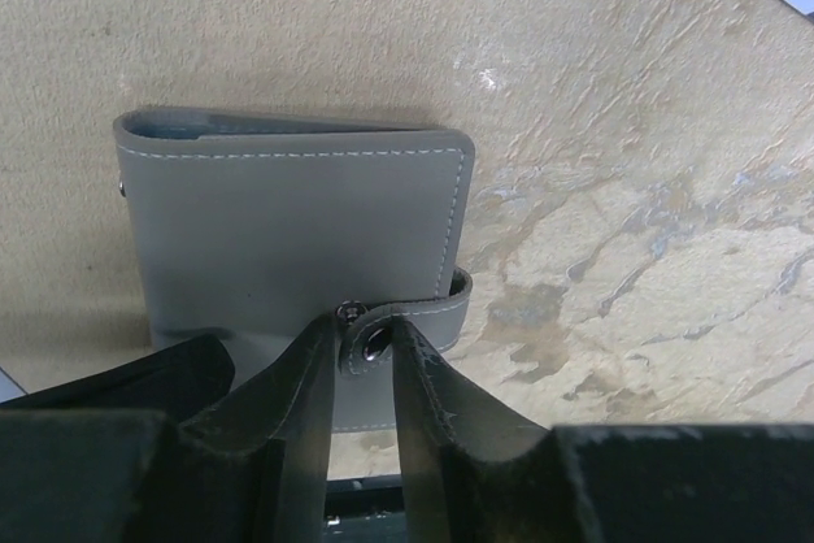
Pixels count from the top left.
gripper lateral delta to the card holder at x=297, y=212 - left by 1.5 cm
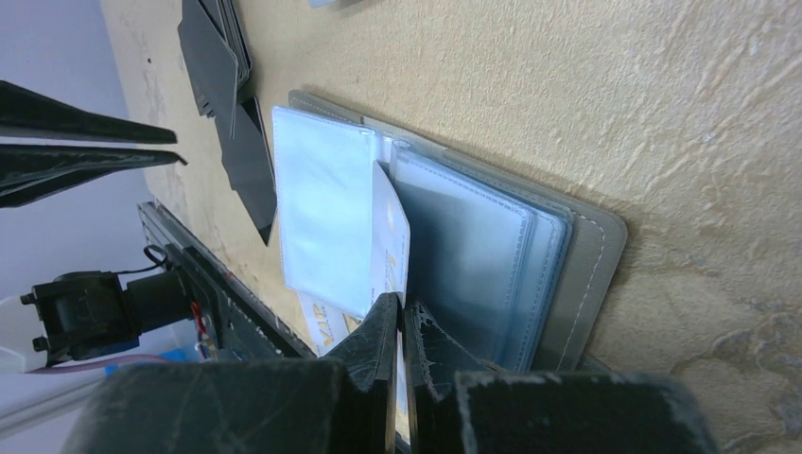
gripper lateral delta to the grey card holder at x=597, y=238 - right by 4.9 cm
